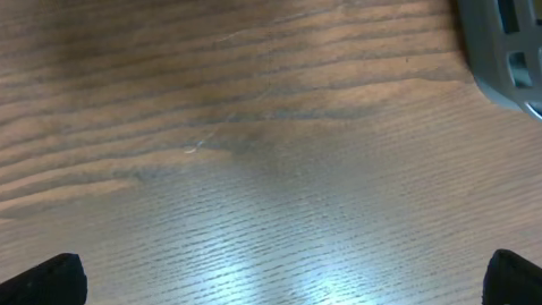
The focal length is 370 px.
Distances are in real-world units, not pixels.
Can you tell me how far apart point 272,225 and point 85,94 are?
0.457 feet

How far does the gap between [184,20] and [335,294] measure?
7.95 inches

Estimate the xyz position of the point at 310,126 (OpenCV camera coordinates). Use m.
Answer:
(0.025, -0.017, 0.236)

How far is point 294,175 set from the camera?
9.37 inches

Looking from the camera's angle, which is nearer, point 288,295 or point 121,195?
point 121,195

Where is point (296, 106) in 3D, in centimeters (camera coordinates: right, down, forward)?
(1.6, -2.9, 23.3)

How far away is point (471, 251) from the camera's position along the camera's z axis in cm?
26.6

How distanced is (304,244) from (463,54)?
165 millimetres

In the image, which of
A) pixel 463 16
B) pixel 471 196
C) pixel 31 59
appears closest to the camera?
pixel 31 59

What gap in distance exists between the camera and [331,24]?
0.231m

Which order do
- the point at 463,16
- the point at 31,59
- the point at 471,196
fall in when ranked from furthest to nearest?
1. the point at 471,196
2. the point at 463,16
3. the point at 31,59

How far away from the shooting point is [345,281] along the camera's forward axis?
9.94 inches

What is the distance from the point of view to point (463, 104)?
25.2 cm

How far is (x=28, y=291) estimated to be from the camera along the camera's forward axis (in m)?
0.073

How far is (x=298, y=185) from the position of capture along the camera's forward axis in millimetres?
239

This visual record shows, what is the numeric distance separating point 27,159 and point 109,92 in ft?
0.203

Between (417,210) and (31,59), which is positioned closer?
(31,59)

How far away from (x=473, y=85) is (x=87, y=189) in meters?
0.259

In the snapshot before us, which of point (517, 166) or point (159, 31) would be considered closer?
point (159, 31)

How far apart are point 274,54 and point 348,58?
0.048 metres

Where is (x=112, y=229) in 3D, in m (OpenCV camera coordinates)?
(-0.097, 0.047, 0.223)

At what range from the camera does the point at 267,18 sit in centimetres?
22.4

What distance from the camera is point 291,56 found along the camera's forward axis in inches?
9.03
